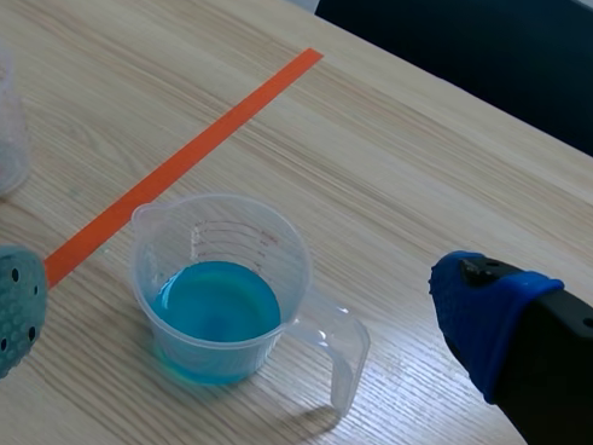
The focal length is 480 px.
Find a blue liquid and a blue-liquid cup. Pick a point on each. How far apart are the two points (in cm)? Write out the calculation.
Blue liquid: at (213, 301), depth ≈ 31.0 cm
Blue-liquid cup: at (186, 232), depth ≈ 27.2 cm
Gap across the image ≈ 4.4 cm
Depth gap = 31.0 - 27.2 = 3.8 cm
Straight-line distance = sqrt(gap across the image^2 + depth gap^2) = sqrt(4.4^2 + 3.8^2) = 5.8 cm
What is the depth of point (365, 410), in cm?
30.1
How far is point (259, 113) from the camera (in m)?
0.445
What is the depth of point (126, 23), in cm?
48.7
